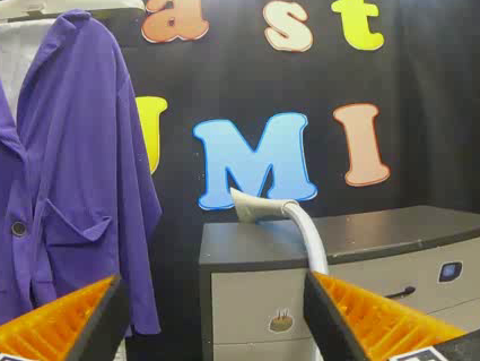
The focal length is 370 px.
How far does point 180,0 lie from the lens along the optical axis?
113.5 cm

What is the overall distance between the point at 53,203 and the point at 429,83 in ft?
3.68

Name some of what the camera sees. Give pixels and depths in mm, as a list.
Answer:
- cabinet [360, 266]: 500 mm
- purple jacket [37, 182]: 471 mm

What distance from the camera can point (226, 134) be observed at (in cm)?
109.5

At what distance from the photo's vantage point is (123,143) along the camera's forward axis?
53.9cm

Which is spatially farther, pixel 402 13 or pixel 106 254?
pixel 402 13

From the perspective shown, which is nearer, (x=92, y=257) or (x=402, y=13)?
(x=92, y=257)

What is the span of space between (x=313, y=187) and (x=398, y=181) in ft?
0.91

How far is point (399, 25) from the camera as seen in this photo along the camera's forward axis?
114.0 cm

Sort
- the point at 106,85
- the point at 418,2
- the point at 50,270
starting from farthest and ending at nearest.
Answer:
the point at 418,2 → the point at 106,85 → the point at 50,270

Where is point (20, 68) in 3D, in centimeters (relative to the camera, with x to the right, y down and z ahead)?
(-36.6, -20.1, 51.0)

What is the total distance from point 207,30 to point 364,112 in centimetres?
60.4

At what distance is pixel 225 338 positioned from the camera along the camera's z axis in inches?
20.26

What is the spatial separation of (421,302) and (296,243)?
0.772 ft

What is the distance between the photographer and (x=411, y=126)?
1098mm

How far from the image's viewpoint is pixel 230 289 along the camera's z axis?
50.4cm

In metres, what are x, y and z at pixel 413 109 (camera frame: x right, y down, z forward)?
(0.568, -0.242, 1.089)

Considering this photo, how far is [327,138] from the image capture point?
43.57 inches
